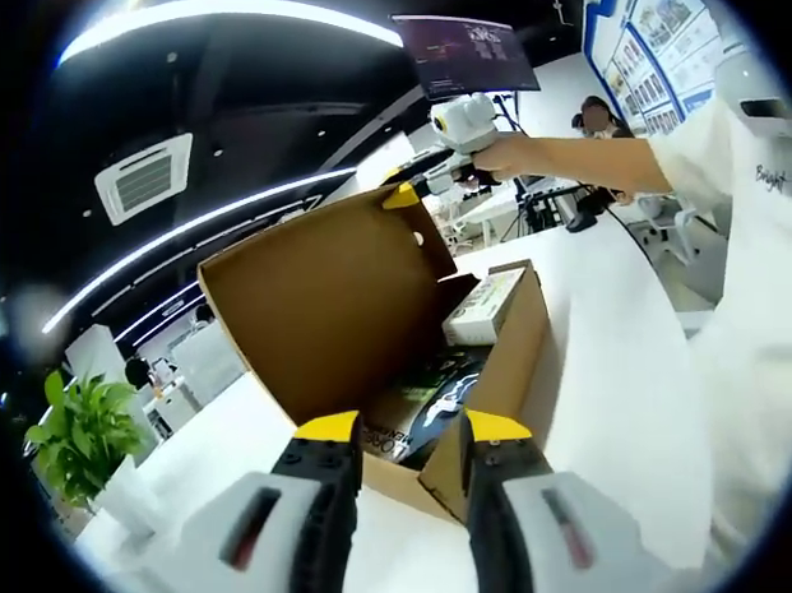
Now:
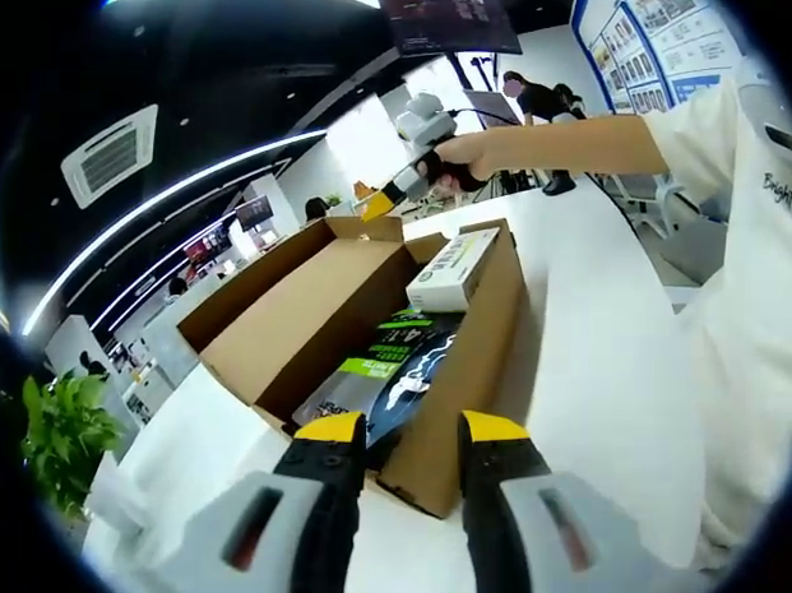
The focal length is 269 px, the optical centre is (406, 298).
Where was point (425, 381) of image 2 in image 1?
[459, 403]
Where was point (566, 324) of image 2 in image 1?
[586, 354]
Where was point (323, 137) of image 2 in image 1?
[352, 174]
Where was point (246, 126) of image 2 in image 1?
[278, 161]
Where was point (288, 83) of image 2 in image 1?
[319, 121]
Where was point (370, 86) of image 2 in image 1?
[397, 124]
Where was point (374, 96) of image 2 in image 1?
[401, 134]
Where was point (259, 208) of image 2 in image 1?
hidden
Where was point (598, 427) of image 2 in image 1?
[613, 443]
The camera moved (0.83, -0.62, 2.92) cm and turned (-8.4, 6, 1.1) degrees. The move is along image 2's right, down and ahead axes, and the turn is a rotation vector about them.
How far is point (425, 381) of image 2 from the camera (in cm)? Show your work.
In image 1: (459, 403)
Lens distortion: too large to triangulate
Depth by eye ~ 17.2 cm
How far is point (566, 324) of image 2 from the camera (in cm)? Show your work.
In image 1: (586, 354)
Lens distortion: too large to triangulate
Depth by eye ~ 23.8 cm
